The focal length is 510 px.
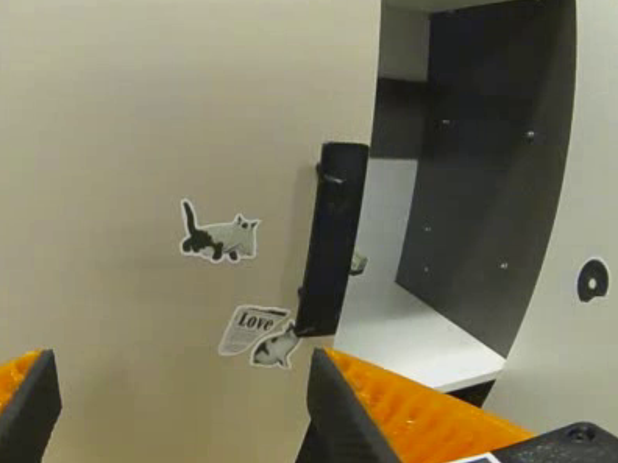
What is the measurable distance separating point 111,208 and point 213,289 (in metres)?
0.09

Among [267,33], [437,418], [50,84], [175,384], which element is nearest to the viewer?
[437,418]

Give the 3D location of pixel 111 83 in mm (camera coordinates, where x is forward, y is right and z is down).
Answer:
(254, -111, -94)

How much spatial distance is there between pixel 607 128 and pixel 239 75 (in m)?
0.33

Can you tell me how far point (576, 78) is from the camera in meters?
0.40

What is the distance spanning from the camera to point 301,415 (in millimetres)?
409

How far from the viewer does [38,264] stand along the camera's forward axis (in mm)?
275

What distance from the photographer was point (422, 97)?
2.062ft

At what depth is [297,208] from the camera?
32.9 centimetres

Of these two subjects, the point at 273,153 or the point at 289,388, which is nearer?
the point at 273,153

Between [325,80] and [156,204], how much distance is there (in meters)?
0.14

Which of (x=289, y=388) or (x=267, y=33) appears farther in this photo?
(x=289, y=388)

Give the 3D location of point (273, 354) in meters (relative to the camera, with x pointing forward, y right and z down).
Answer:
(0.370, -0.022, 0.107)

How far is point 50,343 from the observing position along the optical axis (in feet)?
0.98

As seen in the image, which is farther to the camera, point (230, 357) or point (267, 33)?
point (230, 357)

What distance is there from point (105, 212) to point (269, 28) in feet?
0.53

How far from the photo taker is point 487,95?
525 mm

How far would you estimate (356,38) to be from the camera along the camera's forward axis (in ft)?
1.00

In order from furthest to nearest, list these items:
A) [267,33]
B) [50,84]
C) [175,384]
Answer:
[175,384] > [267,33] > [50,84]

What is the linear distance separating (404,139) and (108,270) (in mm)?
458

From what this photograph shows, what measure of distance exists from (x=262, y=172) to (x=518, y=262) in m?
0.33

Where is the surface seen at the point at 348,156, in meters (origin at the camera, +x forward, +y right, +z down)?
(0.286, 0.024, -0.048)

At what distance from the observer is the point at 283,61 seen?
0.951 ft
